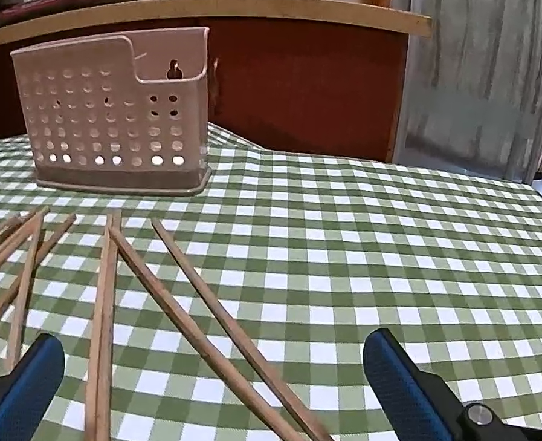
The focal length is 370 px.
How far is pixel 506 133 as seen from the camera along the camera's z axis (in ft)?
4.495

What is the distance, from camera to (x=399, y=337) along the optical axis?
20.5cm

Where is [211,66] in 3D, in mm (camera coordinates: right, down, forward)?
(-100, -279, 623)

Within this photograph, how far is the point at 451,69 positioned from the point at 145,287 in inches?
59.57

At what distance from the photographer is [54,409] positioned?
0.140 metres

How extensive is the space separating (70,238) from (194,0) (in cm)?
48.7

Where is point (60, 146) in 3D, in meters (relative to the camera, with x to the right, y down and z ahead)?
(-0.197, -0.073, 0.306)

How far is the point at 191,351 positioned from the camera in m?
0.187

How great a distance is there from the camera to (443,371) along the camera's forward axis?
183 mm

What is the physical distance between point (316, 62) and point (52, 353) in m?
0.623

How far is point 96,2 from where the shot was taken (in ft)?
2.391

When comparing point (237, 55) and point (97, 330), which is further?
point (237, 55)

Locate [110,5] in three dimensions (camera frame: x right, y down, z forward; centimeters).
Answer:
(-27.6, -40.1, 55.1)

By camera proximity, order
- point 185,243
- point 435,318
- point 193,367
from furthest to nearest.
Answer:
point 185,243, point 435,318, point 193,367

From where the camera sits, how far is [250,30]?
58.5 centimetres

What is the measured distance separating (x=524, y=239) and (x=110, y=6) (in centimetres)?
71.8

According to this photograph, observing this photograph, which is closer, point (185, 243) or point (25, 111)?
point (185, 243)

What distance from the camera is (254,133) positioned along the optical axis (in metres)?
0.690

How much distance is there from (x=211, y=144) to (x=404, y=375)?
369 mm

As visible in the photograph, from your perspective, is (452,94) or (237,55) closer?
(237,55)

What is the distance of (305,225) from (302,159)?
131mm

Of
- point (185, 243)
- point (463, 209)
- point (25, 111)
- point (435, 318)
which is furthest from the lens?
point (463, 209)

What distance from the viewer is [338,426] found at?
0.154 m
